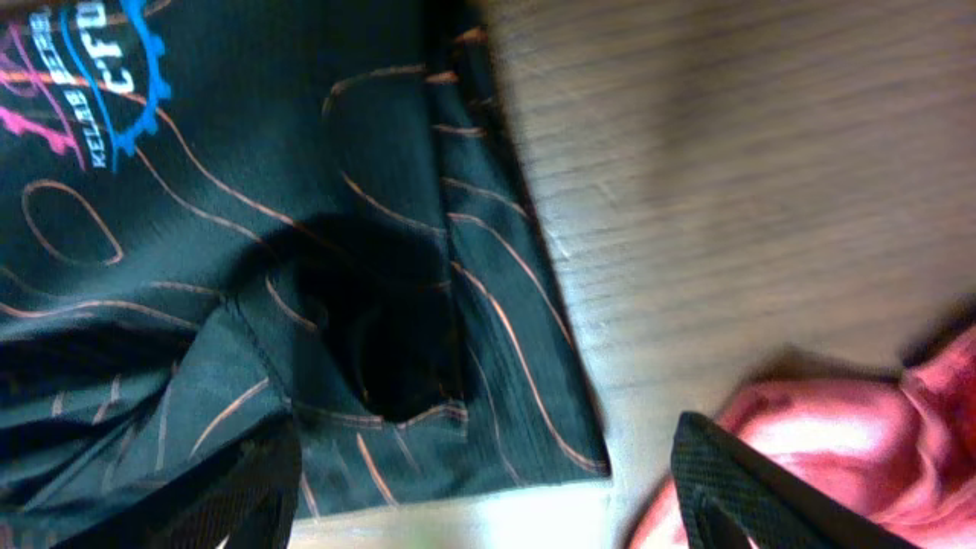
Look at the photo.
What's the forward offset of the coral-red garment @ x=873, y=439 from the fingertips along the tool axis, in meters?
0.037 m

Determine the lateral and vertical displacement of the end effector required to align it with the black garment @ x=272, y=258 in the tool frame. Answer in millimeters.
left 50 mm, up 25 mm

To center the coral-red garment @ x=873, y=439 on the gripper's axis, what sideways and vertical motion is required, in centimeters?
right 11.2 cm, down 3.1 cm

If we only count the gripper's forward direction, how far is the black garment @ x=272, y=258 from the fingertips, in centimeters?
3.6 cm

